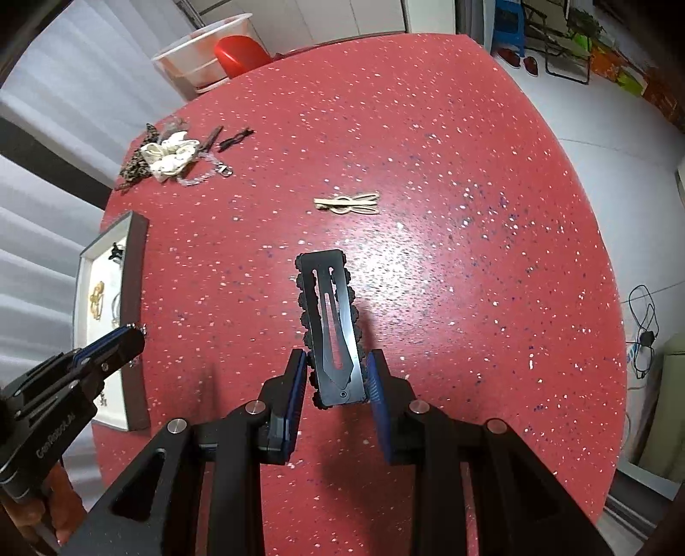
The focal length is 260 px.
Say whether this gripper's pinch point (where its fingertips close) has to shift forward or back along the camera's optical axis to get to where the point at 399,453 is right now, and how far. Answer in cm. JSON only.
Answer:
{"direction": "back", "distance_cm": 6.9}

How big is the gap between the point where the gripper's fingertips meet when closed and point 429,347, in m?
0.09

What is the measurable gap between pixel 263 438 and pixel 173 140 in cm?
39.5

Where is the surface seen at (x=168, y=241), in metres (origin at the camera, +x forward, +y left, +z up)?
(0.277, 0.207, 0.062)

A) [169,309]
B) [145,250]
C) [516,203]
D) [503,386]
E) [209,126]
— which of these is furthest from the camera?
[209,126]

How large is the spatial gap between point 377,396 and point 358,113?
28.5 cm

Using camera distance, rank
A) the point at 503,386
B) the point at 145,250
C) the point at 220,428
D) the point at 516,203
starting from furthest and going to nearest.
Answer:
the point at 145,250 → the point at 516,203 → the point at 503,386 → the point at 220,428

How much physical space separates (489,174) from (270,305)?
0.23 m

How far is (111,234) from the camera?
0.30m

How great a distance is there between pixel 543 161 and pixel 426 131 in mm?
130

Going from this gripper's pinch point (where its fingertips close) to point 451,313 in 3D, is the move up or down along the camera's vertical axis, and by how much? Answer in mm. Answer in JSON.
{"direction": "up", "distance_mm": 20}

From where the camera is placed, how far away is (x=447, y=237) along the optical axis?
0.20 meters

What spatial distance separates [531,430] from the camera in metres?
0.14

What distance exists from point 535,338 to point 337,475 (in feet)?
0.63

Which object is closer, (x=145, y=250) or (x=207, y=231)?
(x=207, y=231)

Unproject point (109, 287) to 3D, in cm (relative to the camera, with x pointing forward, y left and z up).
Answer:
(29.7, 34.7, 0.6)

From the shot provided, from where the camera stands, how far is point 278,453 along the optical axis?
0.202 feet

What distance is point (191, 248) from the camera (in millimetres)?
262

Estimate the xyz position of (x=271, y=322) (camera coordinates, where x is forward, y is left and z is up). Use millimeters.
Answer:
(217, 53, -26)

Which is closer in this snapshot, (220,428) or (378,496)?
(220,428)

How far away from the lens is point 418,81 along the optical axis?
0.24 metres

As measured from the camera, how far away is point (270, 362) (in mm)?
210

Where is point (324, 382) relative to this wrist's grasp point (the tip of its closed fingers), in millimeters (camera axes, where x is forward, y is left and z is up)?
(-8, 6, -7)

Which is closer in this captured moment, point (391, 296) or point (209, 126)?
point (391, 296)

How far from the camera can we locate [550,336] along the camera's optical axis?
0.16m

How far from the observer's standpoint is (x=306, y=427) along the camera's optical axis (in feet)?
0.62

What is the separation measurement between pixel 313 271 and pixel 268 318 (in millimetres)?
99
